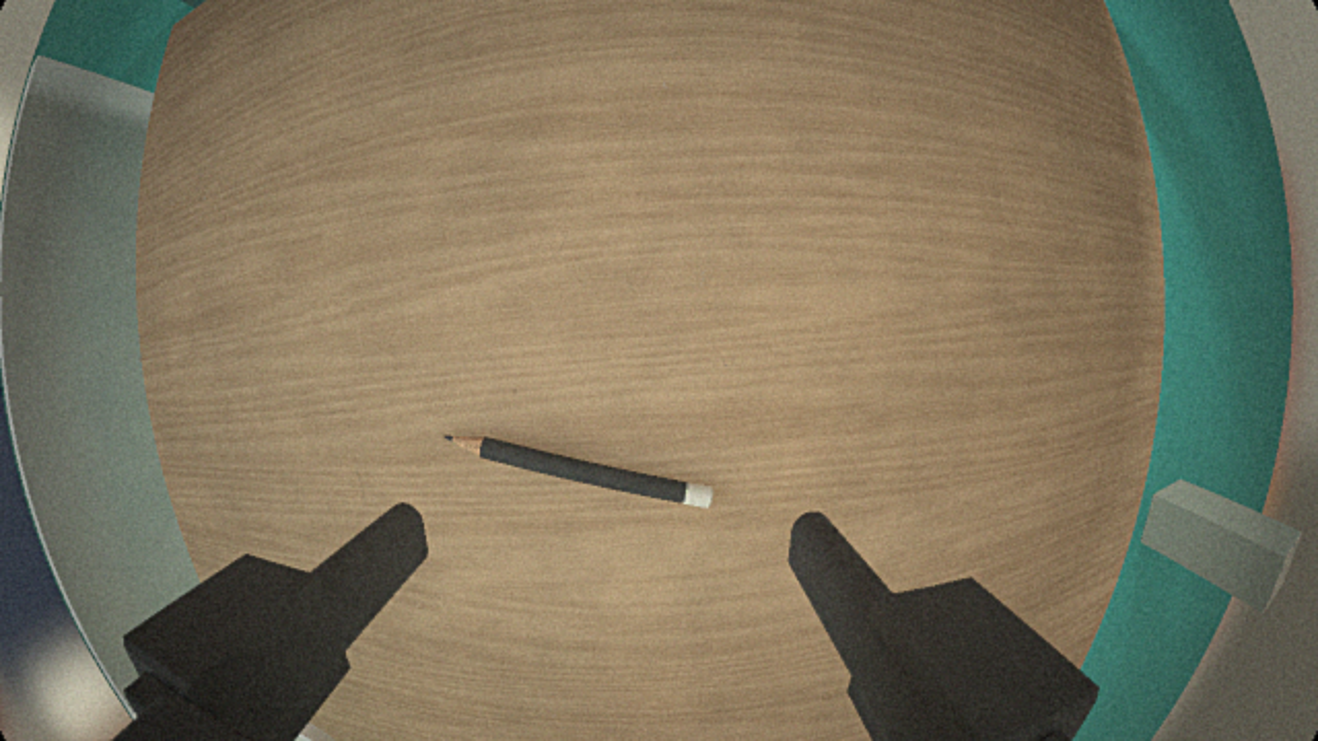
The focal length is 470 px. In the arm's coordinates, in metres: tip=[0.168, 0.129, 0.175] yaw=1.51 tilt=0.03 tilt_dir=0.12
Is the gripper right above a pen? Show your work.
Pen: pixel (587, 472)
Going straight down, the gripper lands at: (624, 414)
Offset right in the picture ≈ -0.018 m
Offset up in the picture ≈ -0.025 m
Picture right, in the arm's axes = (cos(yaw), sin(yaw)) = (cos(1.51), sin(1.51)) = (0.061, 0.998)
Picture up, in the arm's axes = (-sin(yaw), cos(yaw)) = (-0.998, 0.061)
Move = offset right · picture right + offset up · picture up = -0.018 · (0.061, 0.998) + (-0.025) · (-0.998, 0.061) = (0.024, -0.019) m
Goal = tip + move = (0.168, 0.129) + (0.024, -0.019) = (0.192, 0.110) m
Length of the move = √(0.024² + (-0.019)²) = 0.031 m
Lined up (within 0.02 m)? 0.031 ≥ 0.02, so no
